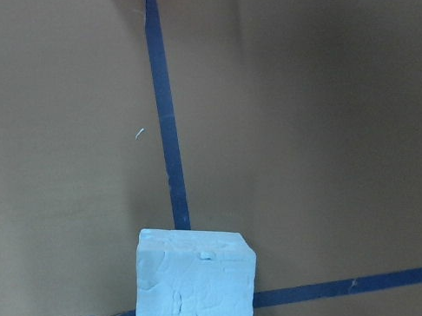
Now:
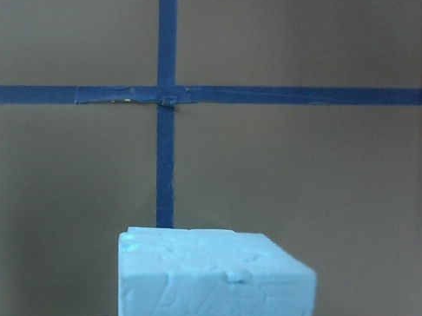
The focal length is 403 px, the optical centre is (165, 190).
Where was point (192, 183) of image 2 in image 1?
out of view
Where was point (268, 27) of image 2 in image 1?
out of view
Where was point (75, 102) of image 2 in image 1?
out of view
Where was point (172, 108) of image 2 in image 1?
out of view
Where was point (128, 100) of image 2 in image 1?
out of view
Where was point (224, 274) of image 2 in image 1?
moved
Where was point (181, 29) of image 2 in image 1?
out of view
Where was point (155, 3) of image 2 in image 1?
out of view
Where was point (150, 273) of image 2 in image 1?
moved
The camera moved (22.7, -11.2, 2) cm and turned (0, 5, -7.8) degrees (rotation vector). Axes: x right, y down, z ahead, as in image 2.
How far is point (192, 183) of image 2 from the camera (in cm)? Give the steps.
Same point in image 1: out of view, so can't triangulate
Depth by eye: about 23.4 cm
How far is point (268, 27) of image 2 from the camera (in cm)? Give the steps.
Same point in image 1: out of view, so can't triangulate
Depth by eye: about 22.8 cm
